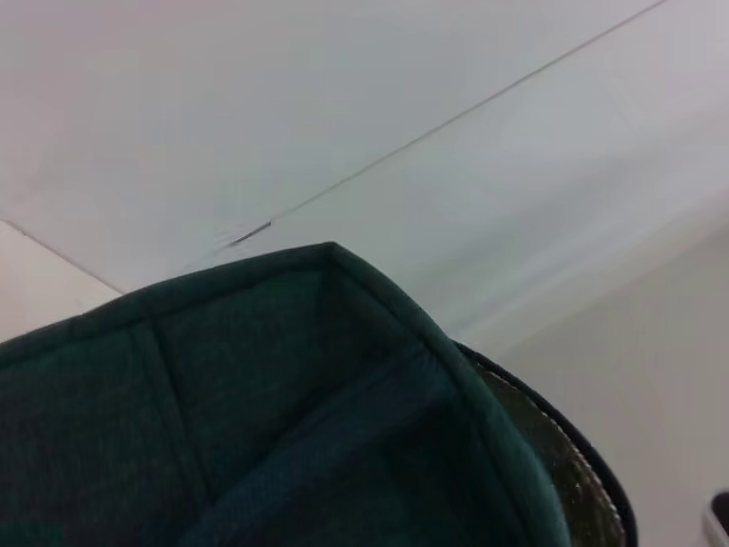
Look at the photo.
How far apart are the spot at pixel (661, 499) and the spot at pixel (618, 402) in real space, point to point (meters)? 0.223 meters
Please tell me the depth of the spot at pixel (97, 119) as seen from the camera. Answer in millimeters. 440 millimeters
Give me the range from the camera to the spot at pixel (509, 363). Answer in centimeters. 155.7 centimeters
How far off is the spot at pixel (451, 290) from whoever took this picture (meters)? 0.995 meters
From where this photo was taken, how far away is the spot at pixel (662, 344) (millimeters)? 1509 millimeters
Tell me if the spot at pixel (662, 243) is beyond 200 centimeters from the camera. nope
